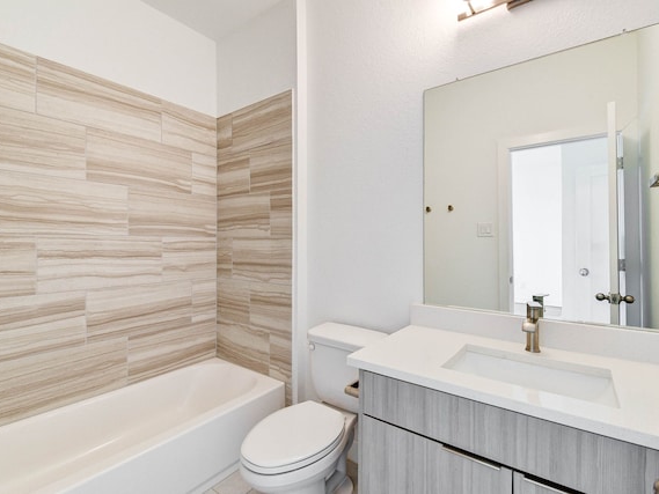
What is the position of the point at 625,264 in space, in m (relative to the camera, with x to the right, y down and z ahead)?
(1.02, 0.06, 1.09)

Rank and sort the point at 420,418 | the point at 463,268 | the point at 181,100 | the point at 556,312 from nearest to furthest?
the point at 420,418
the point at 556,312
the point at 463,268
the point at 181,100

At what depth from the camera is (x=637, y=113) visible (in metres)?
1.06

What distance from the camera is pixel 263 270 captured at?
2.15 m

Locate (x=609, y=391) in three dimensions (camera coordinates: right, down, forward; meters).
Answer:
(0.83, 0.43, 0.94)

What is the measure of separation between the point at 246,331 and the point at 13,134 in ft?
5.15

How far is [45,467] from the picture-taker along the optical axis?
1.66 meters

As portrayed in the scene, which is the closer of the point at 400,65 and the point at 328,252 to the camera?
the point at 400,65

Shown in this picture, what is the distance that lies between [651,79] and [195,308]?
257 cm

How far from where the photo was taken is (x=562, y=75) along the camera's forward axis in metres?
1.20

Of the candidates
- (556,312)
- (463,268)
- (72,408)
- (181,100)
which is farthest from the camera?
(181,100)

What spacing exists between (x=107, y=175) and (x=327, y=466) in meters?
1.89

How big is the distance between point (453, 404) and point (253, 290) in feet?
5.08

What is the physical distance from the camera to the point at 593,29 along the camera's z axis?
1136 millimetres

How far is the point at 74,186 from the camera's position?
5.96 feet

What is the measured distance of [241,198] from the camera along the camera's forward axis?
2.29 meters

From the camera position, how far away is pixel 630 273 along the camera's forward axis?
1089mm

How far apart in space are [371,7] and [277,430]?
208 centimetres

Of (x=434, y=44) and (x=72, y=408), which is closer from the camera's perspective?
(x=434, y=44)

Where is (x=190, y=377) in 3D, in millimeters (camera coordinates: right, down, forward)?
(-922, 873, 2256)

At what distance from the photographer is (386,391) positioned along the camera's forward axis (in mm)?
1081

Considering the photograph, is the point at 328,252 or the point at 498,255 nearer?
the point at 498,255

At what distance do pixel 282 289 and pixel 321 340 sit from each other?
0.50m
